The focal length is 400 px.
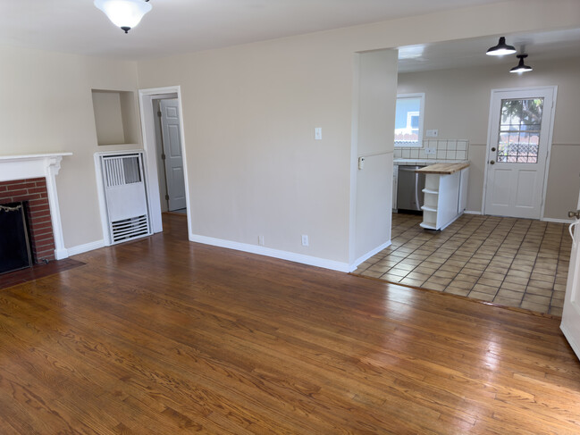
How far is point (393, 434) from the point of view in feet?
6.24

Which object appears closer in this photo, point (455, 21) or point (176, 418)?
point (176, 418)

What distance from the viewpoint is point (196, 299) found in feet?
11.3

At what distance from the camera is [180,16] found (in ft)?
10.1

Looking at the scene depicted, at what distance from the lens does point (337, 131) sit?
3822 millimetres

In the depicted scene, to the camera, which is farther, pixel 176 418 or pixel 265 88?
pixel 265 88

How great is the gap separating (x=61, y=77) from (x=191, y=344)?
355 centimetres

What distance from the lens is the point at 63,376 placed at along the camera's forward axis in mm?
2388

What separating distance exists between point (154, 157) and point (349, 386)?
14.2 feet

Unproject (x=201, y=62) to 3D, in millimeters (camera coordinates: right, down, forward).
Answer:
(-1030, -1799, 4626)

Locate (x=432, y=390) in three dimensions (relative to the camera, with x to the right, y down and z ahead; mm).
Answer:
(788, 962, 2204)

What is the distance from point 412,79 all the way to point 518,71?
189cm

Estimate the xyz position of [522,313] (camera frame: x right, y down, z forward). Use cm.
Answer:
(181, 74, 309)

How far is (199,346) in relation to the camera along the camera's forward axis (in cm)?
270

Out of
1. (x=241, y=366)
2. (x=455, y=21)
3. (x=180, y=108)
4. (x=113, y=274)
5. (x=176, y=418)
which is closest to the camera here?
(x=176, y=418)

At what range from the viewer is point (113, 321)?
308cm

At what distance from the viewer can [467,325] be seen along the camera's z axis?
9.56 ft

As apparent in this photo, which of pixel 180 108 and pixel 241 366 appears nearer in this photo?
pixel 241 366

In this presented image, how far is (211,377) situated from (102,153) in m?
3.61

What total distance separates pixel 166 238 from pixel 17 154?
1.99m

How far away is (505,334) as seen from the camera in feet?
9.12

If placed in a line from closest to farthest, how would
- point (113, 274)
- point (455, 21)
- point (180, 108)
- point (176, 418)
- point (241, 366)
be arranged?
point (176, 418)
point (241, 366)
point (455, 21)
point (113, 274)
point (180, 108)

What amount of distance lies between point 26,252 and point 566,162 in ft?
23.4
